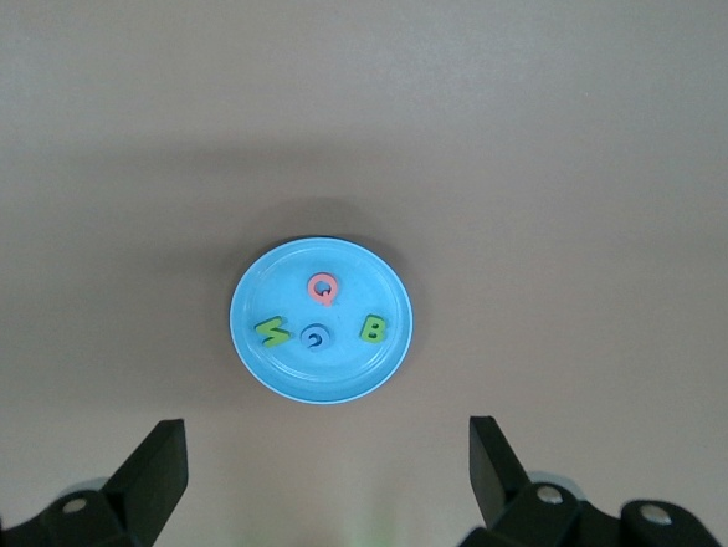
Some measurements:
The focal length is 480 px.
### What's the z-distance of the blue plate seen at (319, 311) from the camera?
Approximately 538 millimetres.

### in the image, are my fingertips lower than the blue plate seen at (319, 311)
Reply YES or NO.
YES.

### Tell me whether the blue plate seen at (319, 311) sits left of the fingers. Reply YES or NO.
YES.

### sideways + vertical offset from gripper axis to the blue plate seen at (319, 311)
Left 30 millimetres and down 51 millimetres.

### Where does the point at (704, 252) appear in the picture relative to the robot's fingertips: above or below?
Above.

